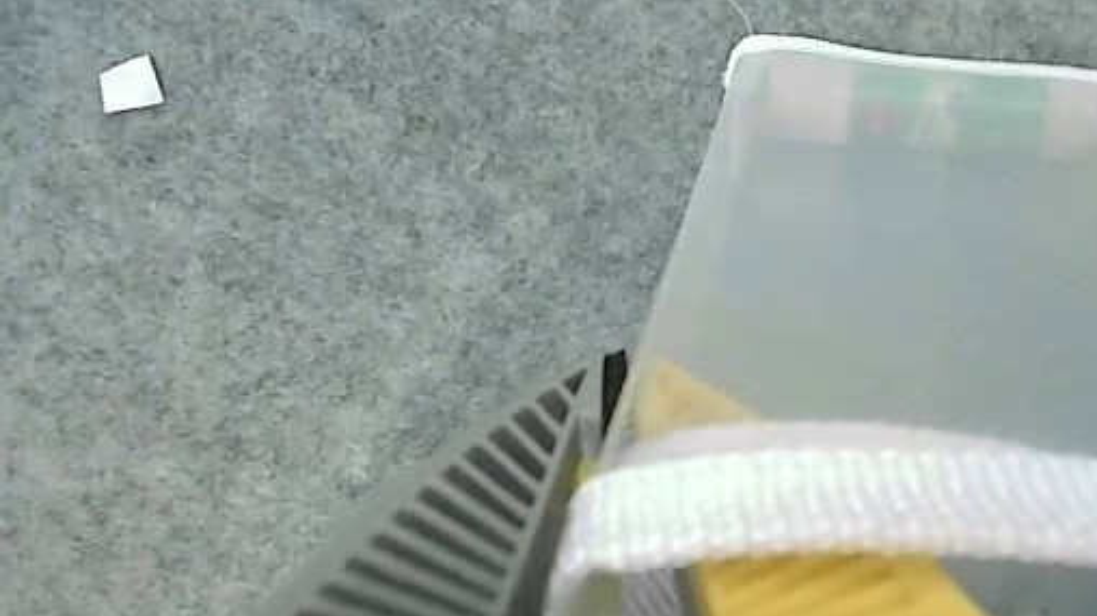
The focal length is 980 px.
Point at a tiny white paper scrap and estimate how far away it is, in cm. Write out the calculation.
Pixel: (132, 87)
Opposite edges: (100, 89), (157, 78)
Size in pixels = sqrt((157 - 100)**2 + (89 - 78)**2) = 58 px
Real size ~ 1.5 cm
Depth = focal length * real size / size in pixels = 980 * 1.5 / 58 = 25.3 cm
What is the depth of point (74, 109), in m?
0.254
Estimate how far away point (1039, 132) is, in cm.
21.5
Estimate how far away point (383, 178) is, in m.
0.265
